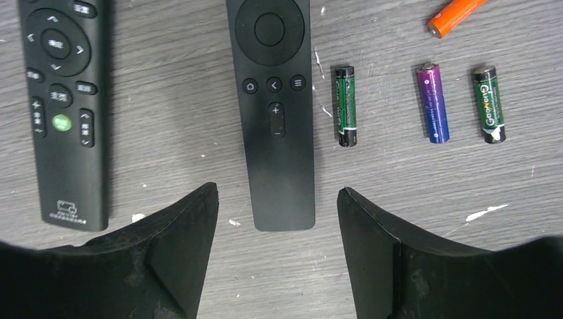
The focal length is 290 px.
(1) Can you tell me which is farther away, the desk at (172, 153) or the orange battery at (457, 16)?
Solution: The desk
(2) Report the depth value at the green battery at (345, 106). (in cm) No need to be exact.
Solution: 15 centimetres
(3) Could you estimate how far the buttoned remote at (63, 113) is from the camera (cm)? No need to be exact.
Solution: 15 centimetres
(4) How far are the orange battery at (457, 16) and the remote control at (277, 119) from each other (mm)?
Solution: 98 millimetres
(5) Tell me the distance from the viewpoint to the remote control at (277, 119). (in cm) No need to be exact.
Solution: 15 centimetres
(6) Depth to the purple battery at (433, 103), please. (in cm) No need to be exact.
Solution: 15 centimetres
